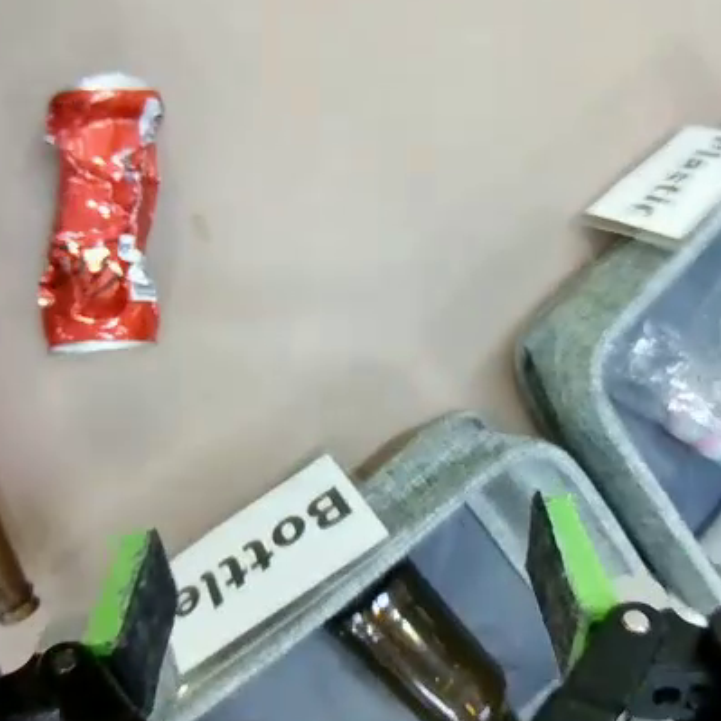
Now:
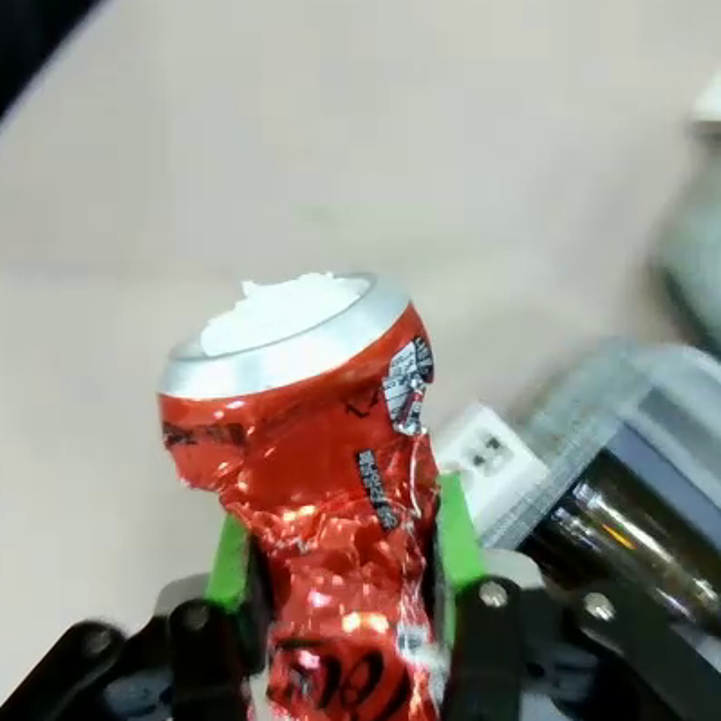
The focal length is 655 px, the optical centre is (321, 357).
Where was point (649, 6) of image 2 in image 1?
[572, 101]
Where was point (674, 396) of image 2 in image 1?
[522, 483]
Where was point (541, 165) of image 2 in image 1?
[429, 231]
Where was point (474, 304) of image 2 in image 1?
[334, 354]
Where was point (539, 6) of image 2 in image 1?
[467, 76]
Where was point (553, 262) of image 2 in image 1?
[420, 328]
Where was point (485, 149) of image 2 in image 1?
[378, 202]
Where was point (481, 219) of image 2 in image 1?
[359, 271]
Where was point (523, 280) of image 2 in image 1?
[387, 340]
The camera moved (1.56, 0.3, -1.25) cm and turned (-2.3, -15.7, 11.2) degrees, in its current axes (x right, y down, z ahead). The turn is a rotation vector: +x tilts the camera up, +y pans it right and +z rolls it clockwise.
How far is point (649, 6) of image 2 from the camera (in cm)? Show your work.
Match in image 1: (572, 101)
Lens distortion: too large to triangulate
Depth by eye: about 31.8 cm
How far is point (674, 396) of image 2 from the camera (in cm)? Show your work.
Match in image 1: (522, 483)
Lens distortion: too large to triangulate
Depth by eye: about 28.6 cm
